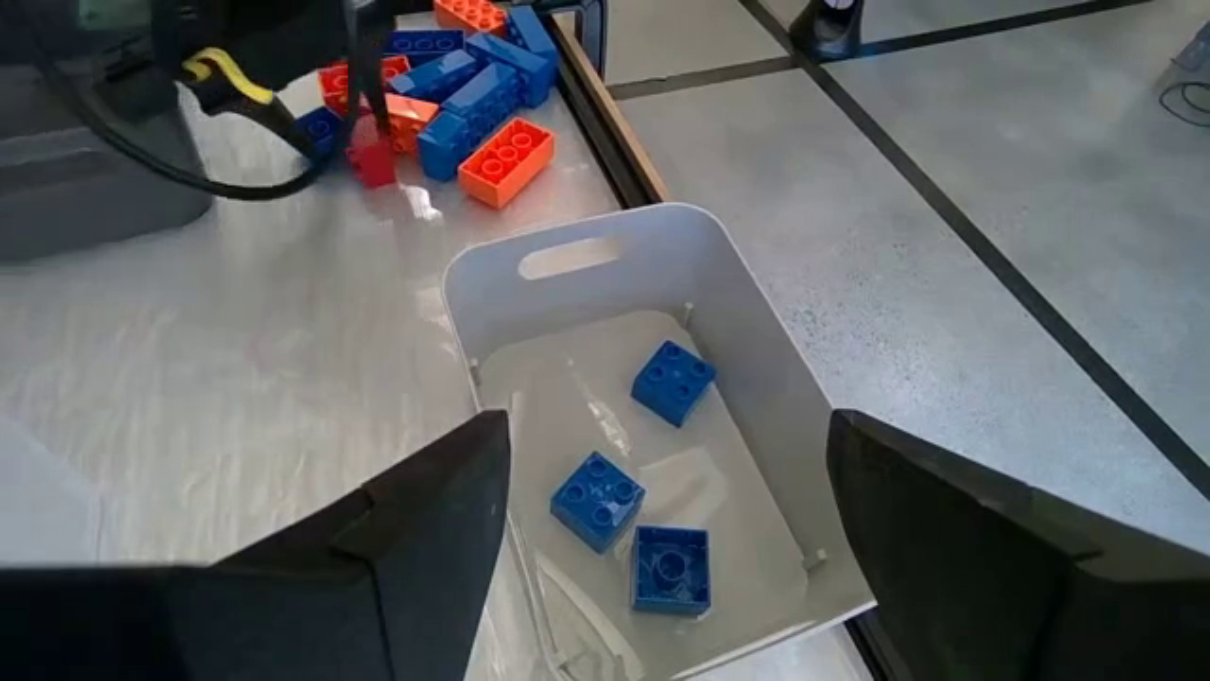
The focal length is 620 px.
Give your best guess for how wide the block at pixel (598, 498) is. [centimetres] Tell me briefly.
Around 3.2cm, I'd say.

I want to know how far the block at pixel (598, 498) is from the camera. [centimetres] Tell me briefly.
About 27.9cm.

